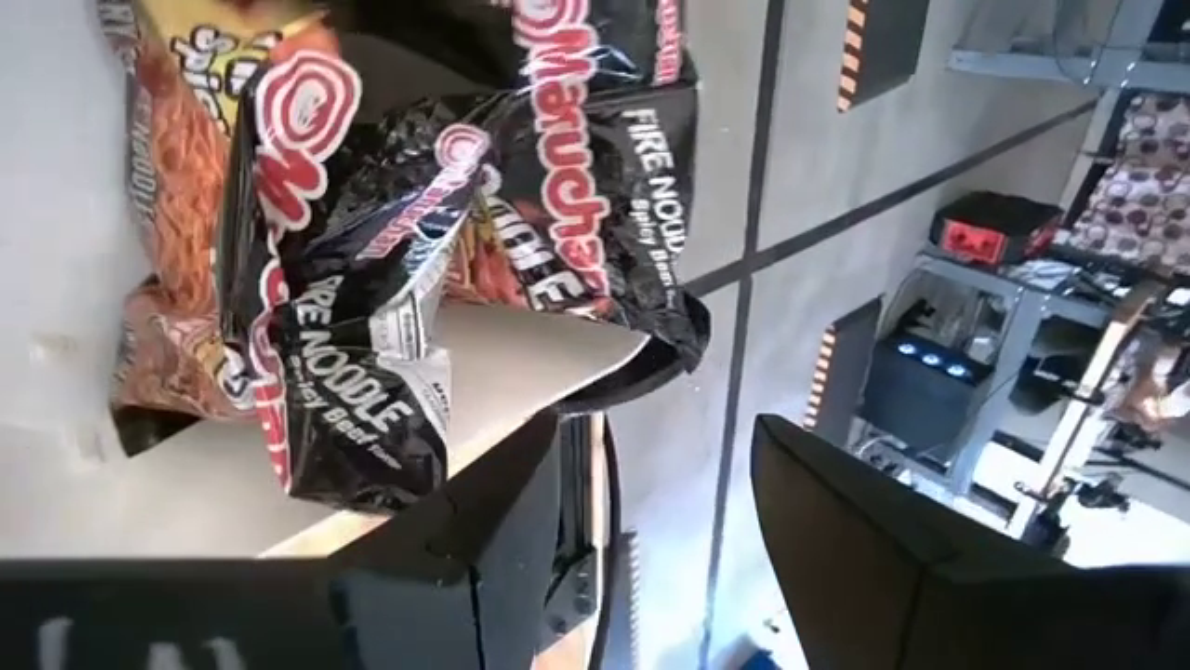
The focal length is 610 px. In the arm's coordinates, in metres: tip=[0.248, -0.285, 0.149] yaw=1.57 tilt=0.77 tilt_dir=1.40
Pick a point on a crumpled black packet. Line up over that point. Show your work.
Crumpled black packet: pixel (449, 244)
Going straight down, the gripper lands at: (444, 311)
Offset right in the image ≈ 0.001 m
Offset up in the image ≈ 0.019 m
Image right, in the arm's axes = (cos(yaw), sin(yaw)) = (cos(1.57), sin(1.57)) = (0.001, 1.000)
Image up, in the arm's axes = (-sin(yaw), cos(yaw)) = (-1.000, 0.001)
Move = offset right × image right + offset up × image up = 0.001 × (0.001, 1.000) + 0.019 × (-1.000, 0.001) = (-0.019, 0.001) m
Target = tip + move = (0.248, -0.285) + (-0.019, 0.001) = (0.229, -0.284) m
Length of the move = √((-0.019)² + 0.001²) = 0.019 m
Lined up before the move (within 0.02 m)? 0.019 < 0.02, so yes
